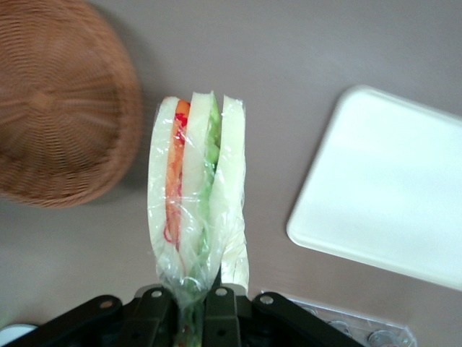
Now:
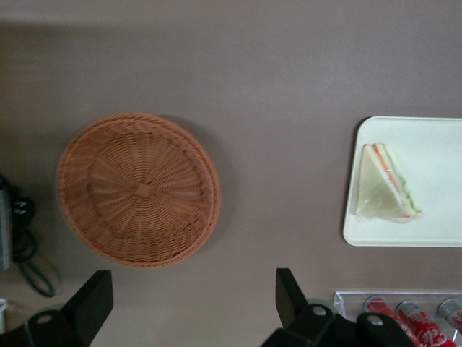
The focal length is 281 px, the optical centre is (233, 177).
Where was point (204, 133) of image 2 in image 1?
[141, 45]
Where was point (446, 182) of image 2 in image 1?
[425, 198]
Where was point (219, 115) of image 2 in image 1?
[167, 26]
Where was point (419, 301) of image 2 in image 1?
[351, 325]
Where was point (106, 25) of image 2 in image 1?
out of view
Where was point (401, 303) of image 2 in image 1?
[331, 322]
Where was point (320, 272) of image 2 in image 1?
[249, 265]
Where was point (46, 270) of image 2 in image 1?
out of view
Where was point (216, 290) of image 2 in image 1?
[118, 255]
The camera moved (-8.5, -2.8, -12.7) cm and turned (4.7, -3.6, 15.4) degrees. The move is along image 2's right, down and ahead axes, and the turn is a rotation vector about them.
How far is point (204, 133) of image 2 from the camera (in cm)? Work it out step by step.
Match in image 1: (141, 45)
Lens distortion: small
Corrected for the turn = (141, 45) rotated by (-4.7, 3.6, -15.4) degrees = (136, 99)
Parallax in x = 136 - 204 = -68 px
Pixels from centre = 136 - 233 = -97 px
Depth = (focal length × move right - pixels from centre × move ahead) / parallax = (281 × (-8.5) - (-97) × (-12.7)) / (-68) = (-2388.5 - 1231.9) / (-68) = -3620.4 / (-68) = 53.2 cm
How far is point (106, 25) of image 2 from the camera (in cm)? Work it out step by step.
Match in image 1: out of view, so can't triangulate
Depth ≈ 47.6 cm
